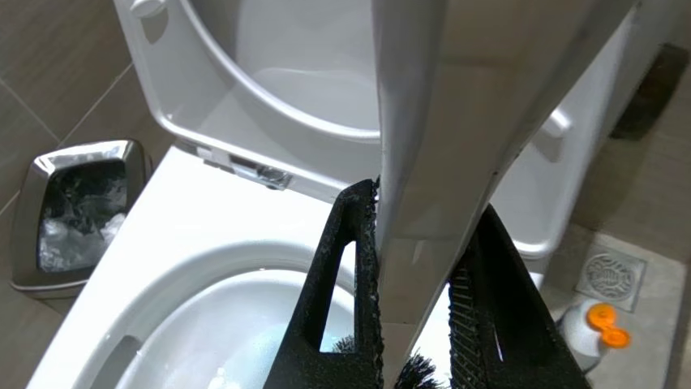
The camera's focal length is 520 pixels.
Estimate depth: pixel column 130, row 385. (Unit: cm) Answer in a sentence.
Pixel column 130, row 385 lies at roughly 51.9cm from the camera.
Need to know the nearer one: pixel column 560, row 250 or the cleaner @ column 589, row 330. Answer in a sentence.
Pixel column 560, row 250 and the cleaner @ column 589, row 330 differ in depth, and the closer of them is the cleaner @ column 589, row 330.
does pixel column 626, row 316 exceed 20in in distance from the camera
yes
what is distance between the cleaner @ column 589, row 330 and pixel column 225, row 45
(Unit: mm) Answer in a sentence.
The distance of the cleaner @ column 589, row 330 from pixel column 225, row 45 is about 497mm.
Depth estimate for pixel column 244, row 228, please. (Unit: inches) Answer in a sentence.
Relative to the camera, pixel column 244, row 228 sits at a depth of 20.2in.
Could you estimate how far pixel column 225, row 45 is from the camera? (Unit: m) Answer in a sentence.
The distance from the camera to pixel column 225, row 45 is 0.427m.
